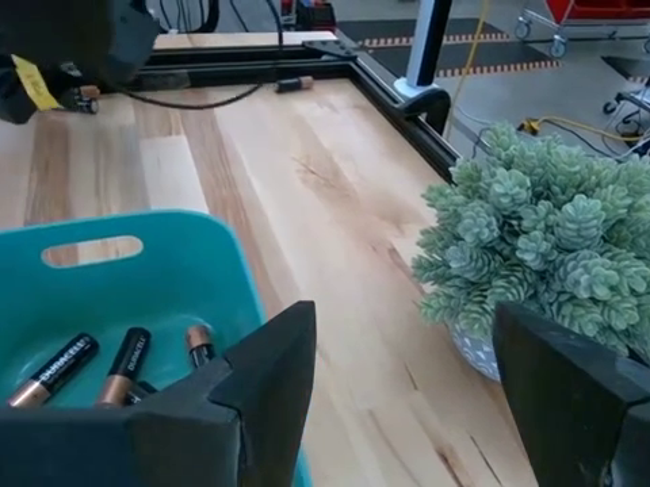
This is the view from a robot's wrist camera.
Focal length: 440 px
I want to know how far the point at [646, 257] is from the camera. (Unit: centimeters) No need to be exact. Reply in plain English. I'd estimate 19 centimeters.
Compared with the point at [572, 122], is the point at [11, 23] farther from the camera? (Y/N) N
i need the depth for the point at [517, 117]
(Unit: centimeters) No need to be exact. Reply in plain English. Roughly 255 centimeters from the viewpoint.
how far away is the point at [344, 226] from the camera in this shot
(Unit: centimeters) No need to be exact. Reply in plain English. It's roughly 37 centimeters from the lens.
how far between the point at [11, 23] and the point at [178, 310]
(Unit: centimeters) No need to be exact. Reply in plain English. About 19 centimeters.
